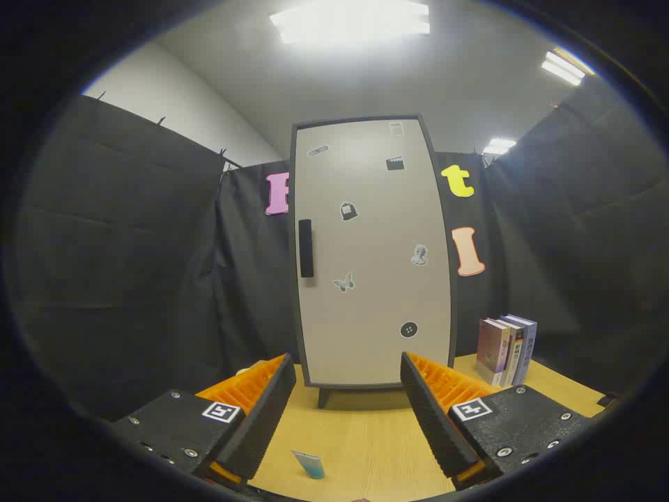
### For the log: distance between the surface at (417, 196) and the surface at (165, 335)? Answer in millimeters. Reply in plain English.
~1270 mm

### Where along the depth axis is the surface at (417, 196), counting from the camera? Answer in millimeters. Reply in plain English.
Maybe 481 mm.

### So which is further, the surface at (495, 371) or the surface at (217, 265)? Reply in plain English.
The surface at (217, 265) is the farther one.

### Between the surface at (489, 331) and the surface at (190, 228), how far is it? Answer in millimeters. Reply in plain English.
Roughly 1584 mm.

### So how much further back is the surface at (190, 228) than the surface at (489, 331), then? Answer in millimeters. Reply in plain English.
Just about 683 mm.

